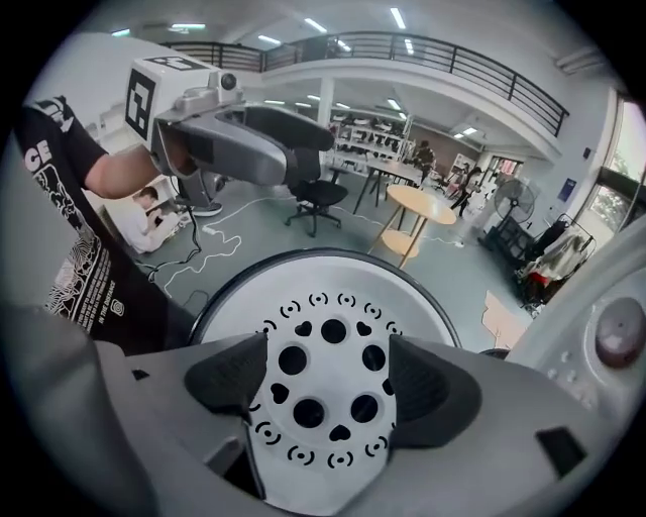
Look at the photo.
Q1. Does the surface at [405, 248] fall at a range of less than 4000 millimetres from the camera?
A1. yep

